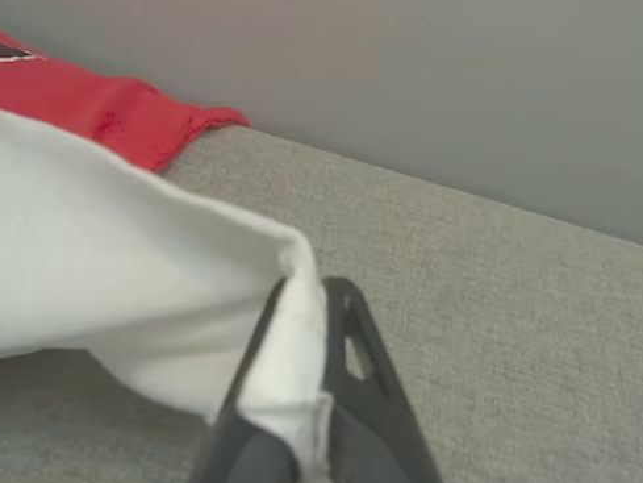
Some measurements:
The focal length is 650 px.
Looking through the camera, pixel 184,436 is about 17.2 centimetres away.
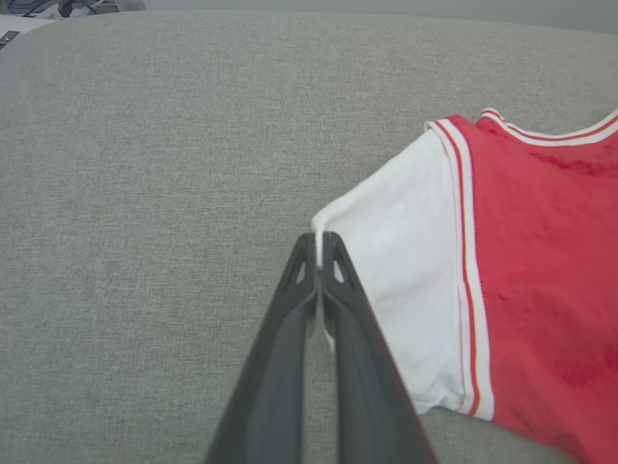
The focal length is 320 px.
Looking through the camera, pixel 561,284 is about 19.1 centimetres away.
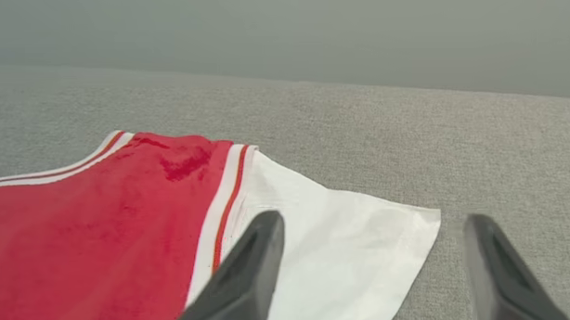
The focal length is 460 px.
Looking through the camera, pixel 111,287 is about 22.4 centimetres away.
